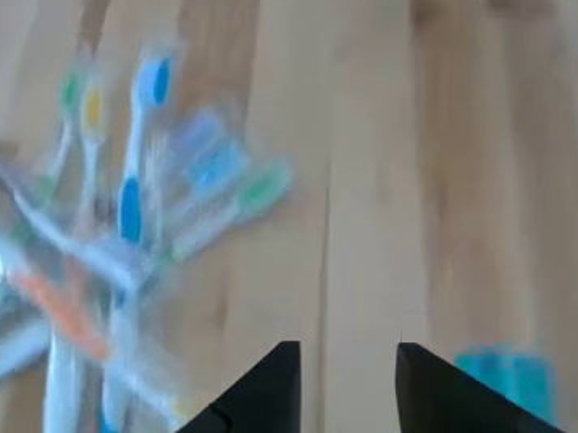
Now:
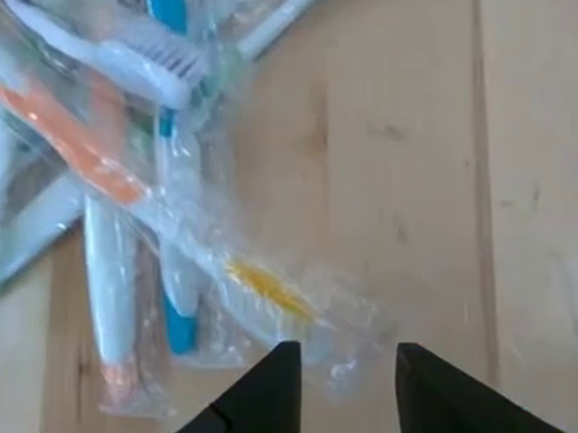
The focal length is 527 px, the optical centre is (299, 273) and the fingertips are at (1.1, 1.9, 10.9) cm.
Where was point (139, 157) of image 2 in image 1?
[98, 320]
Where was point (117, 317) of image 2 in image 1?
[62, 431]
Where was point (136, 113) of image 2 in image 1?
[98, 290]
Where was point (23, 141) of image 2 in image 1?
[5, 297]
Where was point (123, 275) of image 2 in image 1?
[72, 400]
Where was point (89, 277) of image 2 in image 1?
[45, 399]
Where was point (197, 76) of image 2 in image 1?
[146, 275]
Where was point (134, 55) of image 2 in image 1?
[107, 256]
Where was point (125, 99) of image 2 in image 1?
[92, 280]
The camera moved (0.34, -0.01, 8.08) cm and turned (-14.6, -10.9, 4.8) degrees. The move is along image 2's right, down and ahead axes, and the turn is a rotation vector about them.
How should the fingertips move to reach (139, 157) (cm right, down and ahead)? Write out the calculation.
Same point in image 1: (98, 320)
Lens distortion: small
Without the rotation = (98, 320) rotated by (14.6, 10.9, -4.8) degrees = (205, 198)
Parallax in x = 205 - 139 = 66 px
Pixels from centre = 205 - 299 = -94 px
Depth = (focal length * move right - pixels from centre * move ahead) / parallax = (527 * 0.34 - (-94) * 8.08) / 66 = (179.18 - (-759.52)) / 66 = 938.7 / 66 = 14.2 cm
Right of the camera = (x - centre x) * depth / focal length = (139 - 299) * 14.2 / 527 = -4.3 cm
Down from the camera = (y - centre y) * depth / focal length = (157 - 273) * 14.2 / 527 = -3.1 cm
Offset = (right, down, depth) - fingertips = (-4.3, -3.1, 14.2) - (1.1, 1.9, 10.9) = (-5.4, -5.0, 3.3) cm
Between the fingers? no
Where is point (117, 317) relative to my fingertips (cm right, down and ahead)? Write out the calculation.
Same point in image 1: (62, 431)
Lens distortion: small
Without the rotation = (62, 431) rotated by (14.6, 10.9, -4.8) degrees = (189, 300)
Parallax in x = 189 - 117 = 72 px
Pixels from centre = 189 - 299 = -110 px
Depth = (focal length * move right - pixels from centre * move ahead) / parallax = (527 * 0.34 - (-110) * 8.08) / 72 = (179.18 - (-888.8)) / 72 = 1067.98 / 72 = 14.8 cm
Right of the camera = (x - centre x) * depth / focal length = (117 - 299) * 14.8 / 527 = -5.1 cm
Down from the camera = (y - centre y) * depth / focal length = (317 - 273) * 14.8 / 527 = 1.2 cm
Offset = (right, down, depth) - fingertips = (-5.1, 1.2, 14.8) - (1.1, 1.9, 10.9) = (-6.2, -0.7, 3.9) cm
Between the fingers? no
